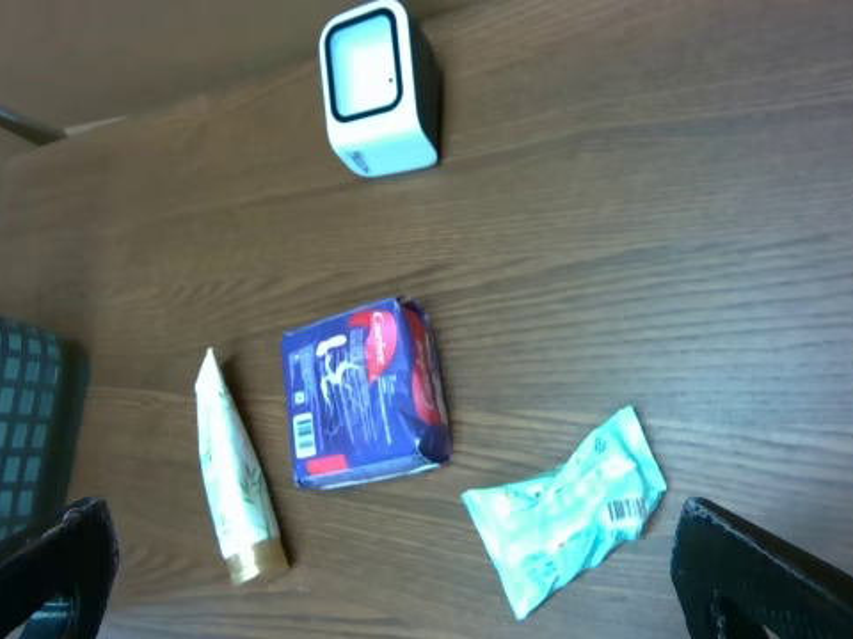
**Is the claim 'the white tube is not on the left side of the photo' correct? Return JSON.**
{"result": "no"}

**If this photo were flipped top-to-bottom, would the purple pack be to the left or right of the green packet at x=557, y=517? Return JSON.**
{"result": "left"}

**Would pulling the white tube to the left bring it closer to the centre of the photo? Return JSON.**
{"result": "no"}

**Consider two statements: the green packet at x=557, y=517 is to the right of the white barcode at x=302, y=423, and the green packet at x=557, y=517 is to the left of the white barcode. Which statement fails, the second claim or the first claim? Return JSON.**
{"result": "the second claim"}

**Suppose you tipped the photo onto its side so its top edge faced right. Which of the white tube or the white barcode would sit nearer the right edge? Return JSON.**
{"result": "the white barcode"}

